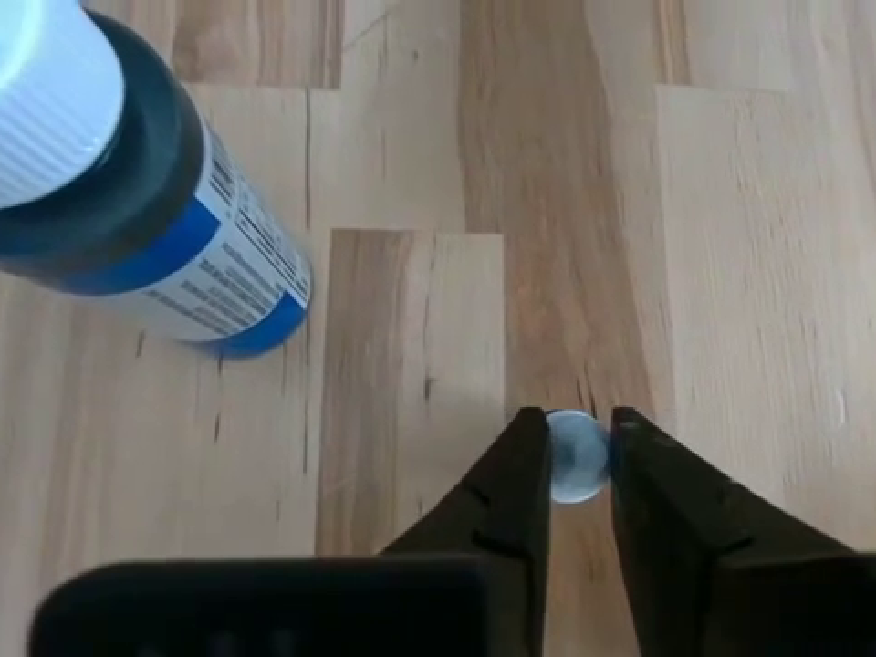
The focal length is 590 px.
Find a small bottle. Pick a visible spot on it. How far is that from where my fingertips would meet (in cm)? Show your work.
Where the fingertips would meet: pixel (582, 429), depth ≈ 10.9 cm
Small bottle: pixel (97, 198), depth ≈ 6.5 cm
Forward = object depth - fingertip depth = 6.5 - 10.9 = -4.4 cm
Right of the fingertips ≈ -5.8 cm
Down from the fingertips ≈ -3.3 cm
Total distance = √(forward² + right² + down²) = √((-4.4)² + (-5.8)² + (-3.3)²) = 8.0 cm
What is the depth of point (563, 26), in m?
0.162
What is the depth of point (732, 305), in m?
0.153
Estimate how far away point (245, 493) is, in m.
0.131
